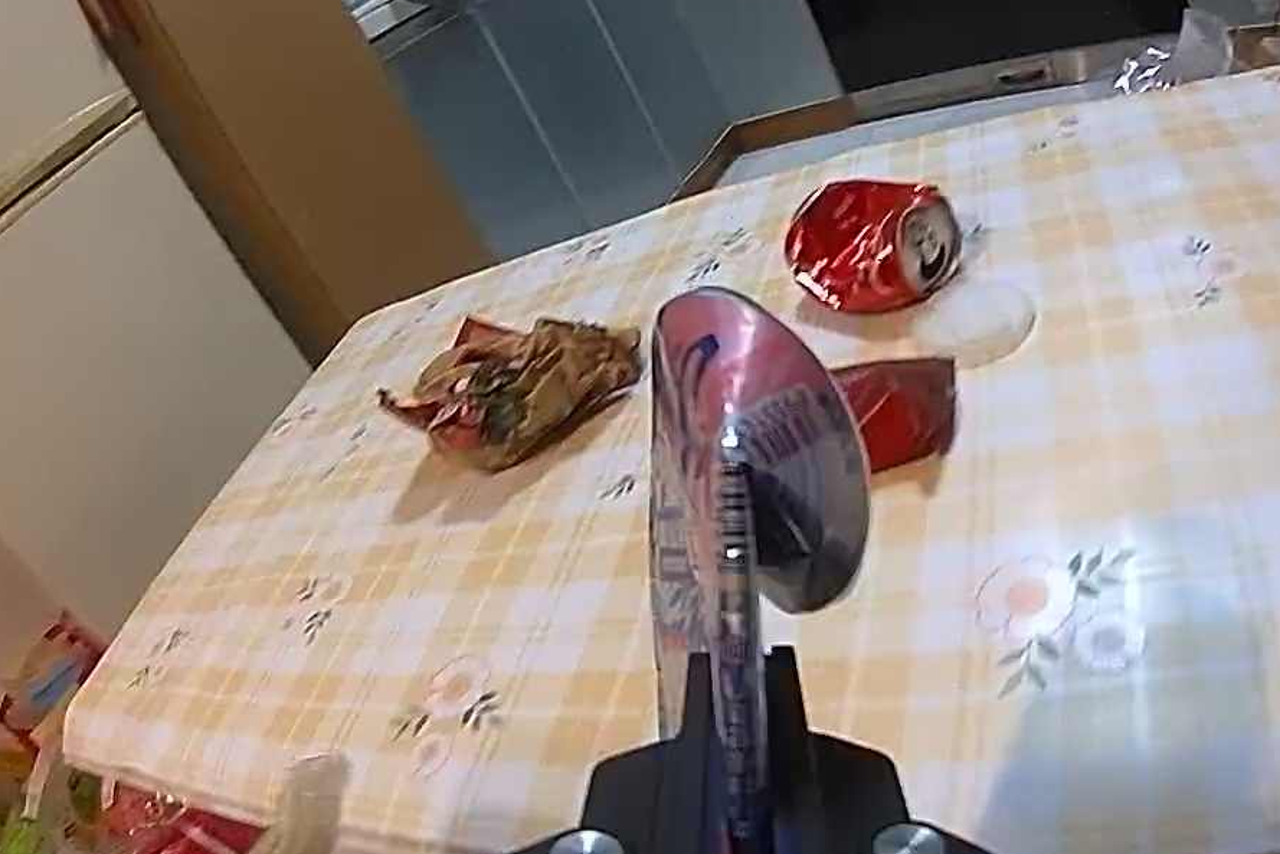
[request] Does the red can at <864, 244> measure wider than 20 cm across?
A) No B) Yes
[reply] A)
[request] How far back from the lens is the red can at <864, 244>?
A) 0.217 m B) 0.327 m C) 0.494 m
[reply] C)
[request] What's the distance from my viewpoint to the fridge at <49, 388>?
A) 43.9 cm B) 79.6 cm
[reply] B)
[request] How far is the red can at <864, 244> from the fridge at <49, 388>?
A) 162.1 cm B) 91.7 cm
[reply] B)
